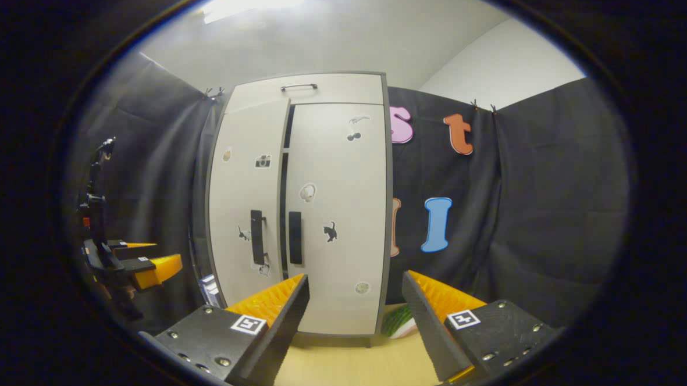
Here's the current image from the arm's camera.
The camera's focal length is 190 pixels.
Compute the norm of the vector from the spot at x=257, y=272 to the spot at x=353, y=142.
A. 81cm B. 47cm
Answer:
B
Is the spot at x=327, y=71 nearer the camera than the spot at x=257, y=272, or is it the reverse?
A. the spot at x=257, y=272 B. the spot at x=327, y=71
Answer:
A
Find the real distance, not the image one, between the spot at x=247, y=177 and the spot at x=320, y=228.
A. 36cm B. 16cm C. 11cm D. 24cm
Answer:
D
Quick one: depth of the spot at x=313, y=291?
A. 29cm B. 19cm C. 44cm D. 13cm
Answer:
C
What is the Euclidean distance between the spot at x=355, y=305 and the spot at x=327, y=71?
A. 83cm B. 230cm C. 138cm D. 49cm
Answer:
A
